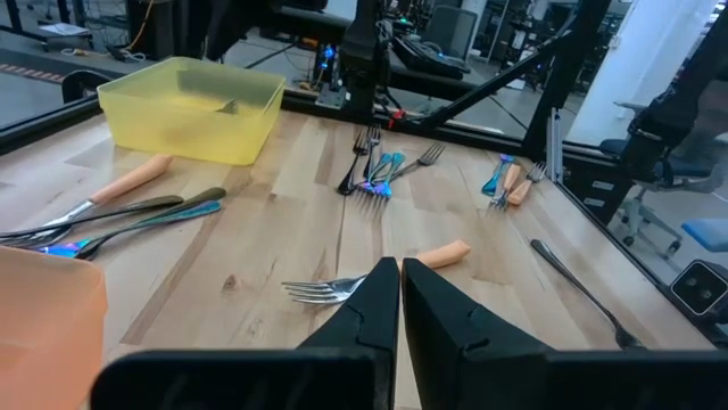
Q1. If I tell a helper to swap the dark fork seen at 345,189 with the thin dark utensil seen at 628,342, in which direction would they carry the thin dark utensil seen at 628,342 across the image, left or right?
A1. left

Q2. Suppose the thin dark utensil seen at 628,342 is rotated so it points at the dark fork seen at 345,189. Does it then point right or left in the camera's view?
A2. left

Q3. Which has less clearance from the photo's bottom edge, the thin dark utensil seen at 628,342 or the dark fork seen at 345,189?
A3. the thin dark utensil

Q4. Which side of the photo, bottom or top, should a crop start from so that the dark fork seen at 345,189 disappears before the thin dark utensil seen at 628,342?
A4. top

